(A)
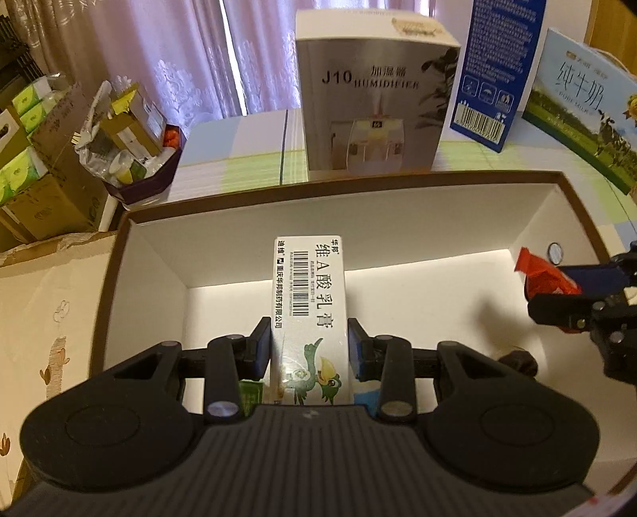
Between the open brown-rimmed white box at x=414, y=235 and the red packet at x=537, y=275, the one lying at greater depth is the open brown-rimmed white box.
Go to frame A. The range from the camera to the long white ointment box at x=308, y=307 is 0.146 m.
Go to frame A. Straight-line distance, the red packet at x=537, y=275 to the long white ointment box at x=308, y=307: 0.126 m.
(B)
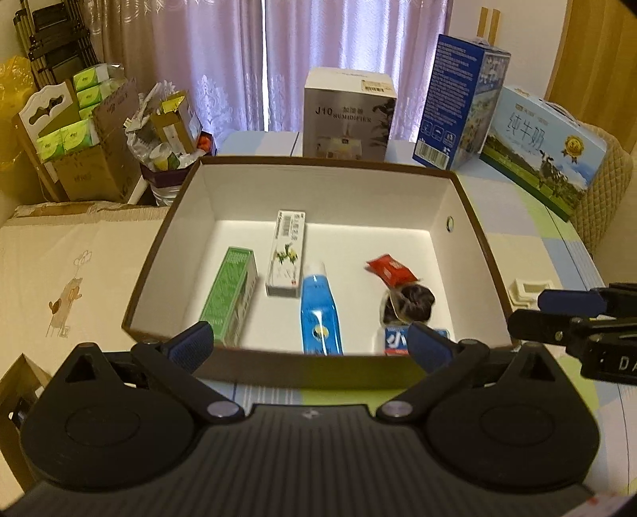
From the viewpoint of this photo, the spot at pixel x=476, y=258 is 0.297 m away.
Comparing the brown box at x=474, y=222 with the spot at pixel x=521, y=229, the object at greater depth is the spot at pixel x=521, y=229.
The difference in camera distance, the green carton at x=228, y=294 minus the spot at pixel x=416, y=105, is -1.025 m.
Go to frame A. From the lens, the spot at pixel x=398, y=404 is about 0.061 m away.
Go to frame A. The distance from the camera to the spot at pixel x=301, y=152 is 0.371 m.
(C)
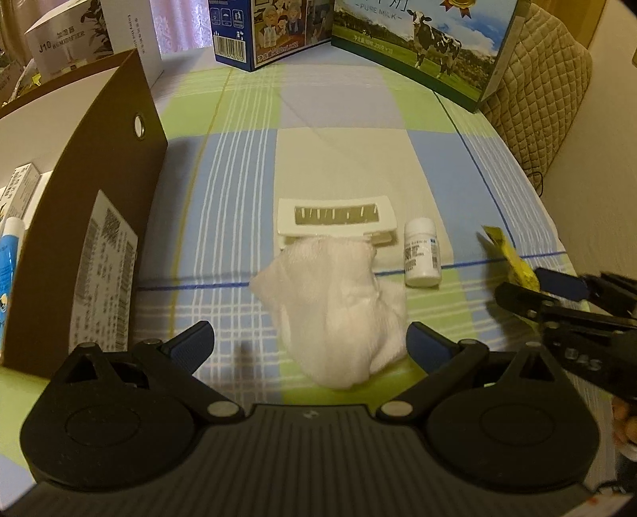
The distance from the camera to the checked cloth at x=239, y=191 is 0.251 m.
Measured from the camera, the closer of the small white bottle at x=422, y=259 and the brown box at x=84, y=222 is the brown box.
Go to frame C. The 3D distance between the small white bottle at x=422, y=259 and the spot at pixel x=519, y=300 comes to 0.076 m.
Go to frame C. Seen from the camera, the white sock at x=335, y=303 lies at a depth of 0.153 m.
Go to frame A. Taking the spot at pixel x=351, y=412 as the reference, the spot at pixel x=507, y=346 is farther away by 0.161 m.
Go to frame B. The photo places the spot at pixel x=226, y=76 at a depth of 1.277 m.
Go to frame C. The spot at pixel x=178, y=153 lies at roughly 0.274 m from the camera.
